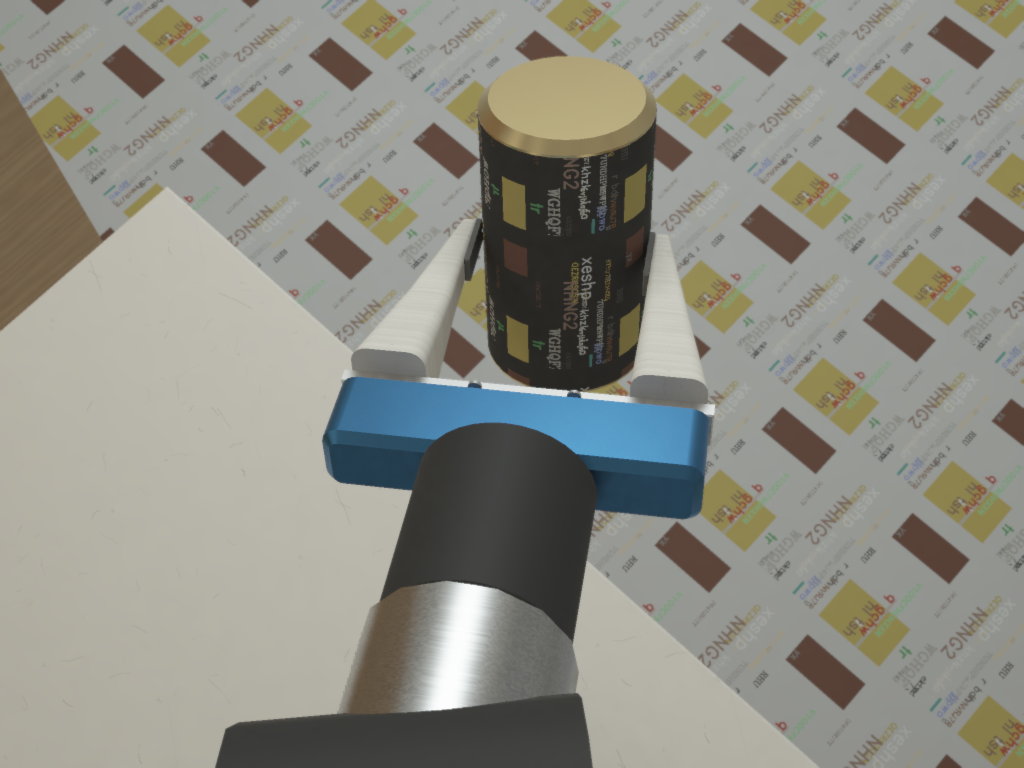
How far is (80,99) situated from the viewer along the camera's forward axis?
69.31 inches

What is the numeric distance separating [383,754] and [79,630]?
1.608 ft

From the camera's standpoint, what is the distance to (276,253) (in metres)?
1.681

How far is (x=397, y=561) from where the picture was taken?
1.403ft

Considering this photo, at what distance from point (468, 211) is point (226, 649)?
0.979 m

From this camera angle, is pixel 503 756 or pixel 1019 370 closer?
pixel 503 756

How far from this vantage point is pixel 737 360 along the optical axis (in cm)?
162.6

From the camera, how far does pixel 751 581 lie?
60.38 inches

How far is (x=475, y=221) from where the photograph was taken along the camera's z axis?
22.53 inches

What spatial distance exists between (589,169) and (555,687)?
200mm

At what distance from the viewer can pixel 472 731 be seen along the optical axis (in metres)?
0.358

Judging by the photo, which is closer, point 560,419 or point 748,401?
point 560,419

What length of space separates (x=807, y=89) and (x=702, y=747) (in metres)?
1.158

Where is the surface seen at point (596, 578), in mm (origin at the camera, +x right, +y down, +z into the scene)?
(47, 107, 802)

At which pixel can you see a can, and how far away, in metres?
(565, 219), 0.530 metres

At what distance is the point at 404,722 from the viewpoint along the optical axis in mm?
365

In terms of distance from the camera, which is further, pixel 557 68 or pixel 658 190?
pixel 658 190

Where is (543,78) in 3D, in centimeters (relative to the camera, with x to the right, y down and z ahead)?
(1.2, -11.4, 54.3)
